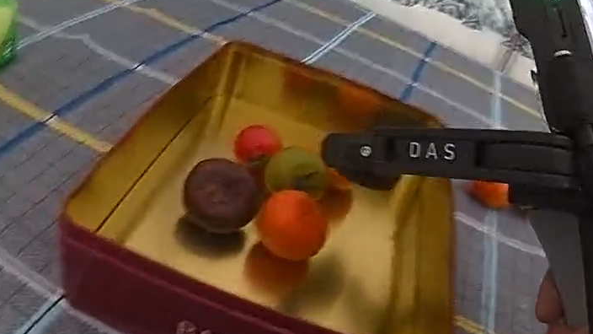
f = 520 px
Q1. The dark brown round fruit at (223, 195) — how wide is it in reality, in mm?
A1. 43

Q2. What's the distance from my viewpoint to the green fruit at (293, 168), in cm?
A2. 30.5

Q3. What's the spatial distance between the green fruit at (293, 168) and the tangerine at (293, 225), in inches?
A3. 1.9

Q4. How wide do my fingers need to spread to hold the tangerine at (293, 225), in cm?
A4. 3.8

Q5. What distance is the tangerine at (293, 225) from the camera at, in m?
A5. 0.270

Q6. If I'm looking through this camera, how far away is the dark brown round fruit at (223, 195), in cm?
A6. 27.5

